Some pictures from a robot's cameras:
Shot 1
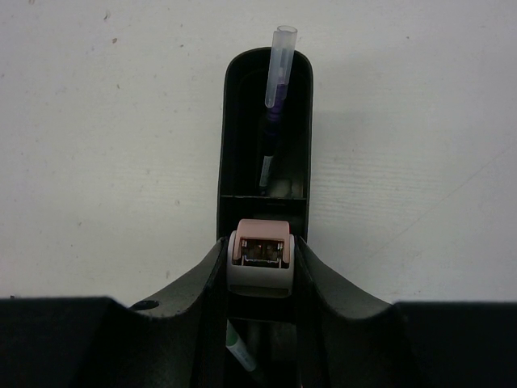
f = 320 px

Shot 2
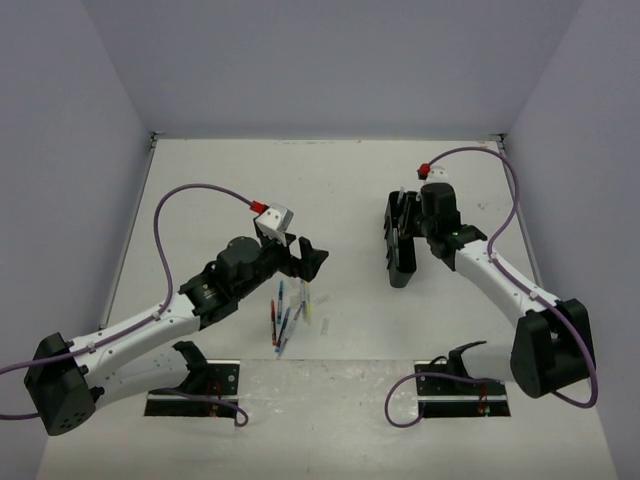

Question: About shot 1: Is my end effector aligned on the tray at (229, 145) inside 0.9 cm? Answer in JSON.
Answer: {"result": false}

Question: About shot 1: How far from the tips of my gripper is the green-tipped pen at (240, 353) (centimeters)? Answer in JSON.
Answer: {"result_cm": 9}

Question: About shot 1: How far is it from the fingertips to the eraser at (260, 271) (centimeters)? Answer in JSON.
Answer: {"result_cm": 3}

